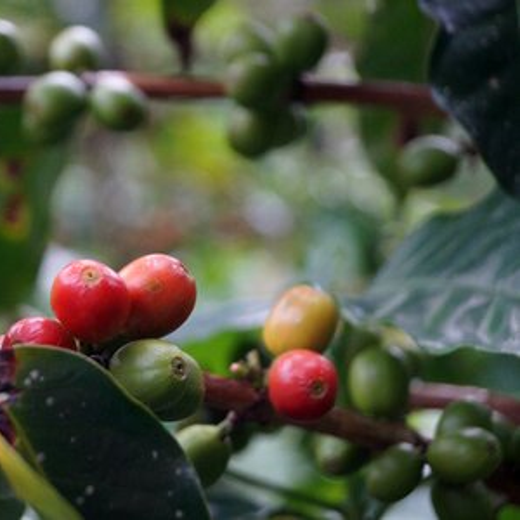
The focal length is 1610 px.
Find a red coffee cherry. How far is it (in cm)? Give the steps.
Position in the image: (158, 295)
Endpoints: (151, 337), (163, 255)
Size in the image = √((163 − 151)² + (337 − 255)²) = 83 px
Physical size ≈ 1.3 cm
Depth = focal length × physical size / size in the image = 1610 × 1.3 / 83 = 25.2 cm
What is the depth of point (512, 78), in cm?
31.2
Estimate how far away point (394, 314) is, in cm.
32.6
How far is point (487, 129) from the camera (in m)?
0.31
